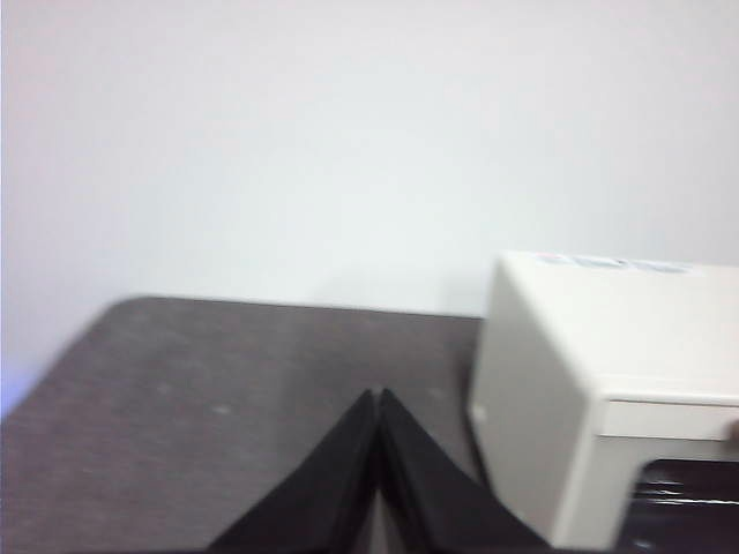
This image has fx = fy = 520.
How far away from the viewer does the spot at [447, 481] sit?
It's about 79 millimetres away.

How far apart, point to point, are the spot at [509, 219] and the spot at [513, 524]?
Around 690 millimetres.

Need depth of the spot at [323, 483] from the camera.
Estimated at 82 millimetres.

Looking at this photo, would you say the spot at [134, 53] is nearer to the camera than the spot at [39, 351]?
Yes

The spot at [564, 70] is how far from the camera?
Roughly 652 millimetres.

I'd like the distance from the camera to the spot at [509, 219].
Maybe 729 millimetres.

